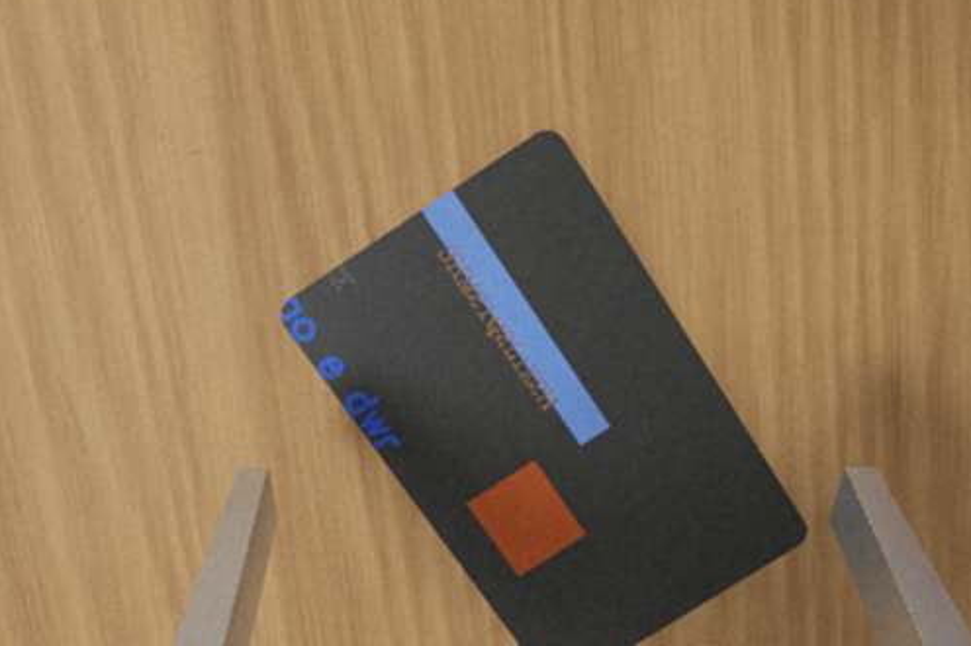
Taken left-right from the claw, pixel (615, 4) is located 1 cm to the right.
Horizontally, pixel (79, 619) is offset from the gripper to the left.
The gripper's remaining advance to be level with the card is 3 cm.
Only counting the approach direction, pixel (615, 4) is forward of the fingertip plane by 5 cm.
